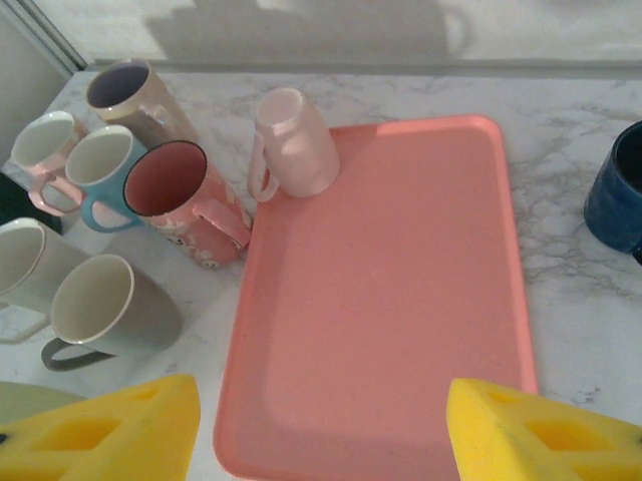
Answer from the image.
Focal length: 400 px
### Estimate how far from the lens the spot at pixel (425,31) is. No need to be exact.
About 491 mm

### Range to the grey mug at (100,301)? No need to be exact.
About 382 mm

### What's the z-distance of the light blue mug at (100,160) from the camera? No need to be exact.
About 445 mm

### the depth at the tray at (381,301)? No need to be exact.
About 378 mm

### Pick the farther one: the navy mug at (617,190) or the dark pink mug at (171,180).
The dark pink mug

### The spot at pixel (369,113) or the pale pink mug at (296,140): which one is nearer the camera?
The pale pink mug at (296,140)

